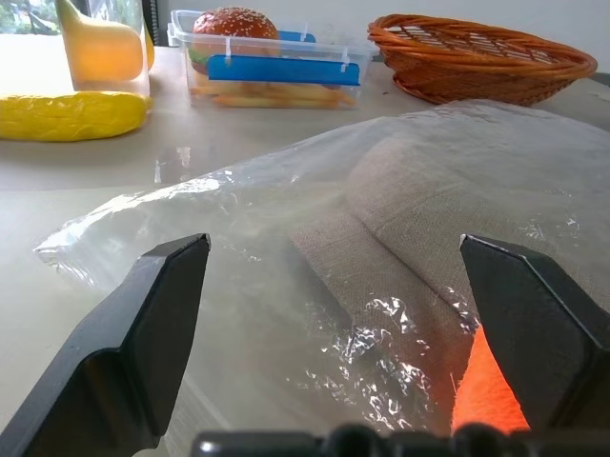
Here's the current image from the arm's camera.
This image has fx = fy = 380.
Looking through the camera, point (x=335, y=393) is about 12 cm away.
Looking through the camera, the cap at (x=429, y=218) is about 16 cm away.
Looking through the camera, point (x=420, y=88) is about 45 cm away.
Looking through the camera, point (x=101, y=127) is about 28 cm away.
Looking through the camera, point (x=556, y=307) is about 7 cm away.
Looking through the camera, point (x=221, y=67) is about 35 cm away.
